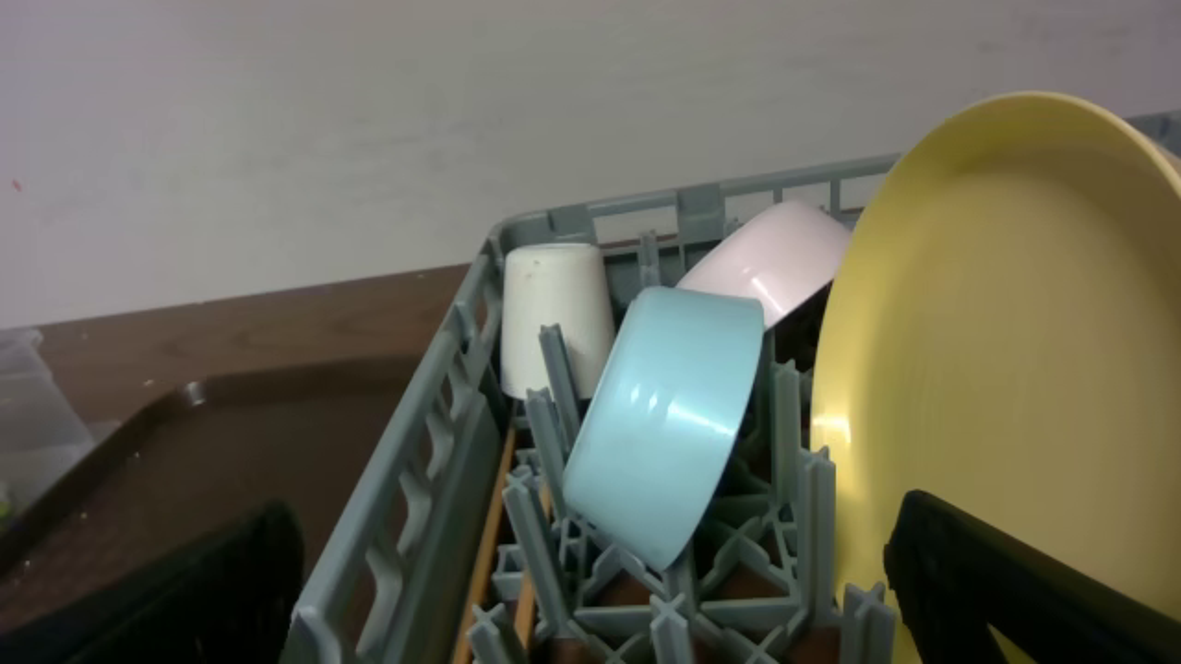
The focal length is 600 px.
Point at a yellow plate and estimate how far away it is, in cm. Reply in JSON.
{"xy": [999, 393], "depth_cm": 19.0}
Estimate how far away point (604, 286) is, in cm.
34.6
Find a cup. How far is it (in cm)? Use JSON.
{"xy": [772, 264], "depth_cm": 28.8}
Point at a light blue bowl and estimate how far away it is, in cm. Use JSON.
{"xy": [657, 434], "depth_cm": 20.5}
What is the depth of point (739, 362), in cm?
20.6
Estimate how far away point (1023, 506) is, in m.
0.174
